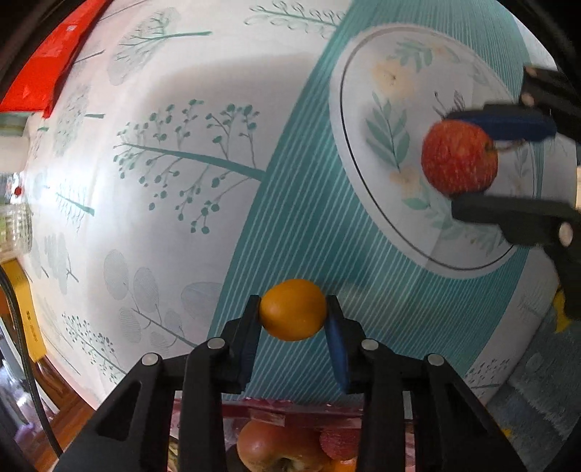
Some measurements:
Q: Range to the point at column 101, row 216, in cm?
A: Approximately 13.2 cm.
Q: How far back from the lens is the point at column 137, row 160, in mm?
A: Approximately 123 mm.
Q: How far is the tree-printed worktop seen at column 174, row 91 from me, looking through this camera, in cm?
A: Approximately 11.3 cm.
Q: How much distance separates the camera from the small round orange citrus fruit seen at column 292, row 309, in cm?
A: Approximately 9.8 cm.
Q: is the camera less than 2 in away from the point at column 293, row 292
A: No.
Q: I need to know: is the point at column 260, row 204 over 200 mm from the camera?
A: No.
